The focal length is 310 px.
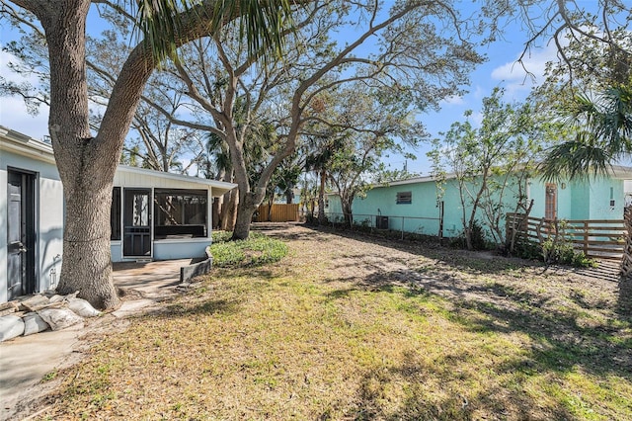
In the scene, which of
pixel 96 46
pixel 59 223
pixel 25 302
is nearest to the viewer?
pixel 25 302

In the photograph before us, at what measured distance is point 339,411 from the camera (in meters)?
2.53

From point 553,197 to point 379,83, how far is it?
8303 mm

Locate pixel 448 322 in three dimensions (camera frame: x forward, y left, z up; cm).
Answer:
(439, -191, -161)

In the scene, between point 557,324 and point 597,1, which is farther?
point 597,1

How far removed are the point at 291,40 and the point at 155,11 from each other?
29.5ft

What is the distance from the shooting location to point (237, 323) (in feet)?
14.0

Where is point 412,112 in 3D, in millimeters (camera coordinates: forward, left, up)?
(14242, -4480, 4572)

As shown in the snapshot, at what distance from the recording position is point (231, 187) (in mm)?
10438

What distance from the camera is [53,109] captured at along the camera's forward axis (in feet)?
14.2

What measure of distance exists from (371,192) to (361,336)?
1722 cm

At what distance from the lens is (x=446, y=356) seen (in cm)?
342

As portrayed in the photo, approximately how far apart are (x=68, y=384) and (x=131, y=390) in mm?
637

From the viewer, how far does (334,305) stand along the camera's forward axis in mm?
5020

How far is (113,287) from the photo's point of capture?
4910mm

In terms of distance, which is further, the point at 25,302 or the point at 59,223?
the point at 59,223

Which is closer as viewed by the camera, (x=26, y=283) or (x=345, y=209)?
(x=26, y=283)

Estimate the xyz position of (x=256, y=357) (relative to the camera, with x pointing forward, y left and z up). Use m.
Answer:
(3.34, 0.65, -1.60)

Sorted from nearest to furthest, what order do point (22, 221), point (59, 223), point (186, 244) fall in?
point (22, 221) → point (59, 223) → point (186, 244)

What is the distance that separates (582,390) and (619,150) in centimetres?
521

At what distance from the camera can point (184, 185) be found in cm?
962

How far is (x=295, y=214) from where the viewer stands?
1197 inches

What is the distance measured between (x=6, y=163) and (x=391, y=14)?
9.69 metres
